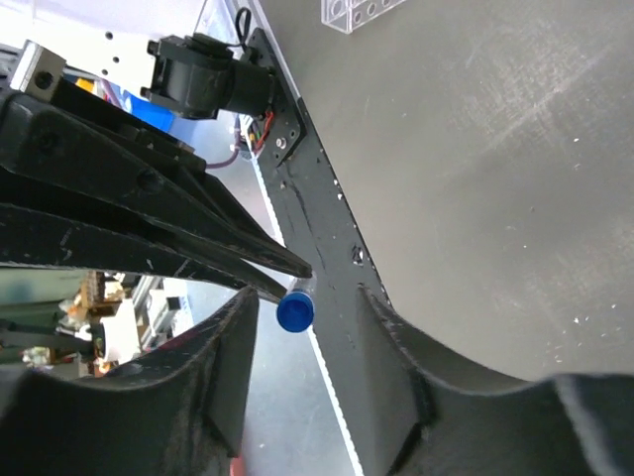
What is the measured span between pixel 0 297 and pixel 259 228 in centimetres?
376.8

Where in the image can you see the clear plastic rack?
(357,9)

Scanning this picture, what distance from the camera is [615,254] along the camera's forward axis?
222mm

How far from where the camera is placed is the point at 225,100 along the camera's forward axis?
0.46 m

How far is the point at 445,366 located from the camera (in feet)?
0.25

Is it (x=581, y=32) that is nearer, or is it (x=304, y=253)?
(x=581, y=32)

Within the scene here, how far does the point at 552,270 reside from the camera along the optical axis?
249 mm

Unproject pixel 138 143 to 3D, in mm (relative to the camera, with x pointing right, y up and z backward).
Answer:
(-79, 43, -170)

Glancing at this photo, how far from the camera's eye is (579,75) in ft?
0.77

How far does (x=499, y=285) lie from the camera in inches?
10.88

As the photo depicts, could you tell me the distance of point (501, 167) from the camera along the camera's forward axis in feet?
0.90

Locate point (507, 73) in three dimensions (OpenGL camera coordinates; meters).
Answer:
(0.134, 0.117, -0.270)

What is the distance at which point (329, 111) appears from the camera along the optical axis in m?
0.42

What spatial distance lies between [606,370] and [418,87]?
246 mm

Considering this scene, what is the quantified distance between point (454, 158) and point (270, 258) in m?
0.20

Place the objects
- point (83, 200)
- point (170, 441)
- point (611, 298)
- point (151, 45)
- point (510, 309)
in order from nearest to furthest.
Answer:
point (170, 441) < point (83, 200) < point (611, 298) < point (510, 309) < point (151, 45)

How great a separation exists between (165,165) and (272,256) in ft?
0.21

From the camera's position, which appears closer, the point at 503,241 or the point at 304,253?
the point at 503,241
